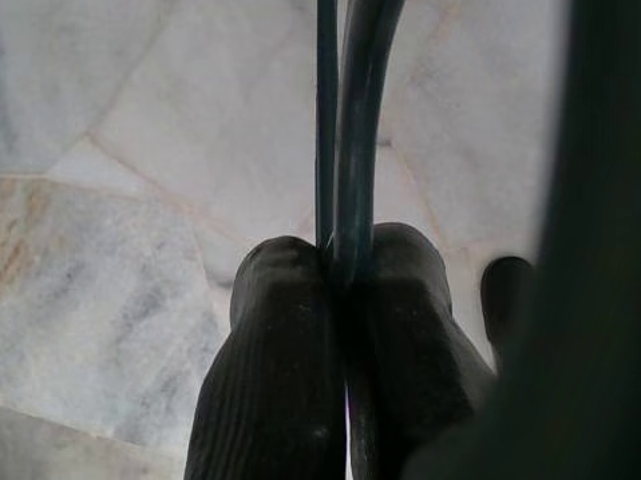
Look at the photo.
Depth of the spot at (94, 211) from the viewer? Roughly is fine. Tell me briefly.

Depth: 72 centimeters.

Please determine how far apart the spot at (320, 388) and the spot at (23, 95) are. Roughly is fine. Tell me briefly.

roughly 82 centimeters

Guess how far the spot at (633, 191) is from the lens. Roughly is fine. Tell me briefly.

Estimated at 9 centimeters.

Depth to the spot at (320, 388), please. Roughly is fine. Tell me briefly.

Somewhere near 7 centimeters.

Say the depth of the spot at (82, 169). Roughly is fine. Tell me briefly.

I'd say 72 centimeters.

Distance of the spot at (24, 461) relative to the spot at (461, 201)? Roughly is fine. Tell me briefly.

The distance is about 68 centimeters.

